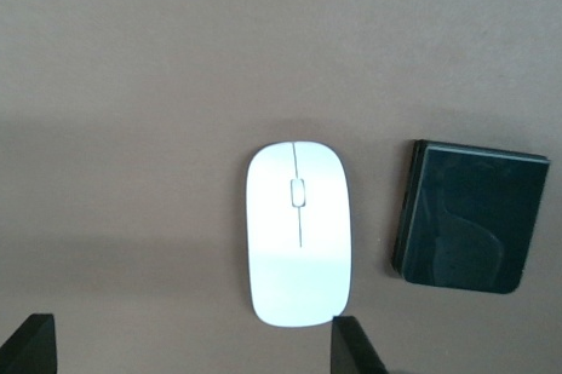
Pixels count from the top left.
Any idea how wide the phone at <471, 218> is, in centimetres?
7.6 centimetres wide.

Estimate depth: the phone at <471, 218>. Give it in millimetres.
Roughly 271 millimetres from the viewpoint.

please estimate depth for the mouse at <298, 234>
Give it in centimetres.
The depth is 25.9 centimetres.

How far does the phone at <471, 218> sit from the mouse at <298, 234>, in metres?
Approximately 0.104 metres.

